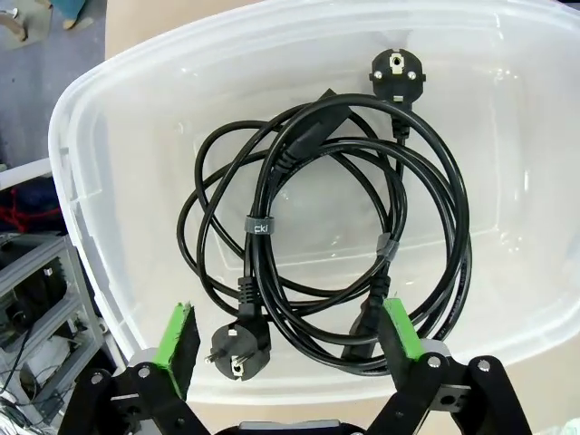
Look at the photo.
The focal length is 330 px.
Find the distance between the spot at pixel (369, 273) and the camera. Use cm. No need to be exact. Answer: 21cm.
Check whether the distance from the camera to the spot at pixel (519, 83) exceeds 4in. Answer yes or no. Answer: Yes.
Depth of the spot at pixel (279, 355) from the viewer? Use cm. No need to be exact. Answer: 21cm.
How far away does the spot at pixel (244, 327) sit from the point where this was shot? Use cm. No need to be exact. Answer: 18cm.
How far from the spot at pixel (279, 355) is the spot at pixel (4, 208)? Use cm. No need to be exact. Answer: 165cm.
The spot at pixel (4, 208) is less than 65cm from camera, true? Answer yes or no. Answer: No.
